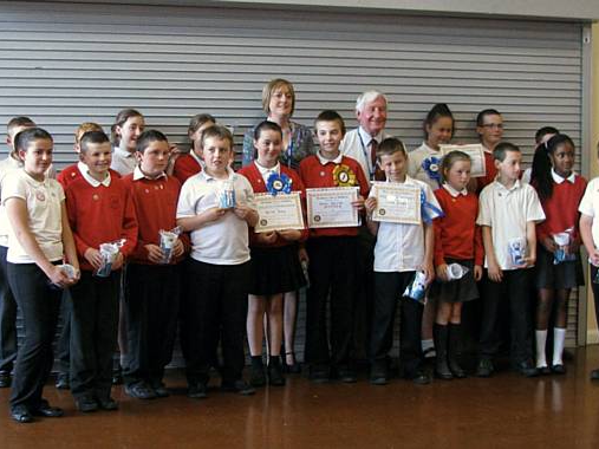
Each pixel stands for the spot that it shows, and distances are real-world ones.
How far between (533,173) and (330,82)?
59.6 inches

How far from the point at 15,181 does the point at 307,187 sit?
68.7 inches

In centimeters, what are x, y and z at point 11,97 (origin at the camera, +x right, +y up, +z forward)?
(-185, 81, 521)

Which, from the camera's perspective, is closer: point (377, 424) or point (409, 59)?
point (377, 424)

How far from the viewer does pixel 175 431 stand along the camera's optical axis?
392 centimetres

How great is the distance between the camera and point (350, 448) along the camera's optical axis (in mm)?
3697

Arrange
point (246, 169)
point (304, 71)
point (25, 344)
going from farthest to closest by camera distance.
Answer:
point (304, 71) → point (246, 169) → point (25, 344)

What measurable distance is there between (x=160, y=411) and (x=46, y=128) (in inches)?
82.6

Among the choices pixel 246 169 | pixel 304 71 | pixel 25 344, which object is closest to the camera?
pixel 25 344

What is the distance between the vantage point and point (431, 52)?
5.88m

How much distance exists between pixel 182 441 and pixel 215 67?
8.85 feet

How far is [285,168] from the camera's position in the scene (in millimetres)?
4859

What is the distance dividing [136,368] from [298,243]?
1.19 m

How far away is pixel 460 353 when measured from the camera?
5.85 meters

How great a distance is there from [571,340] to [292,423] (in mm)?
2966

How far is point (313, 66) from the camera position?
18.6 feet

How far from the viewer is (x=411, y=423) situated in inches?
162

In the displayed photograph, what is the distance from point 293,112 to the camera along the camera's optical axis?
561 cm

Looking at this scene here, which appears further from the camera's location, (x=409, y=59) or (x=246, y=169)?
(x=409, y=59)

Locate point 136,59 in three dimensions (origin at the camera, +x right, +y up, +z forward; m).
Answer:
(-1.08, 1.09, 5.40)

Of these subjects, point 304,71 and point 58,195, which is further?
point 304,71

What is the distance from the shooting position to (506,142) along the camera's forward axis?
5.70 m

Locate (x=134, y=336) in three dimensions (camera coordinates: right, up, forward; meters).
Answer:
(-0.91, -0.61, 4.48)
